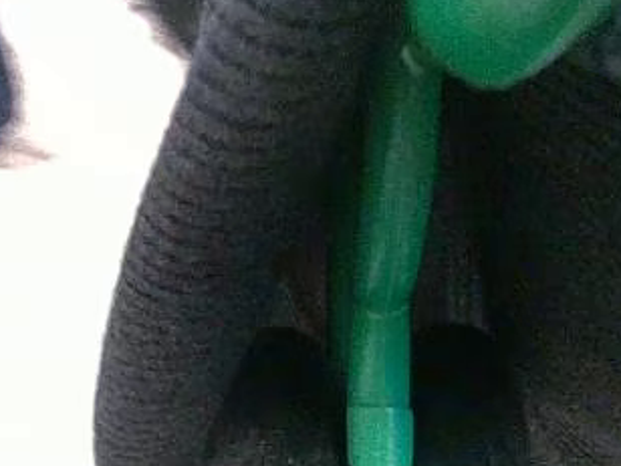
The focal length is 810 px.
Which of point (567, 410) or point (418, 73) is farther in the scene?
point (567, 410)

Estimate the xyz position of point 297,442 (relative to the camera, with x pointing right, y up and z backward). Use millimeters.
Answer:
(-1, -18, -66)

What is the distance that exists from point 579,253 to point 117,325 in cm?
4.0

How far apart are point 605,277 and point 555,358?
1.4 cm

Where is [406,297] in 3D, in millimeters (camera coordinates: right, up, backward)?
(8, -6, -70)

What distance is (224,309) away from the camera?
0.221ft

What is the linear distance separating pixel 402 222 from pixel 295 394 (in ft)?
0.06

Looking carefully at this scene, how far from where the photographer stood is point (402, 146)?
0.06 metres

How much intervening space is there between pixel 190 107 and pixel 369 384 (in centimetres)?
2.7

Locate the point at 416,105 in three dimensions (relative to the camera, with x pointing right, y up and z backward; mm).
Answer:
(8, 9, -63)

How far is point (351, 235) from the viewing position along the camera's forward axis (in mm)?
70

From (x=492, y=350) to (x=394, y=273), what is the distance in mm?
20

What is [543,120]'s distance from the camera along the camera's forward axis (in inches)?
2.45

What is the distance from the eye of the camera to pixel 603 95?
2.34 inches

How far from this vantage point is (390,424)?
66 millimetres

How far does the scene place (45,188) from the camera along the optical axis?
0.98m

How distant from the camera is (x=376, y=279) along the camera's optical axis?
0.227 feet

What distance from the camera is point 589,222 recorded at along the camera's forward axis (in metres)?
0.07
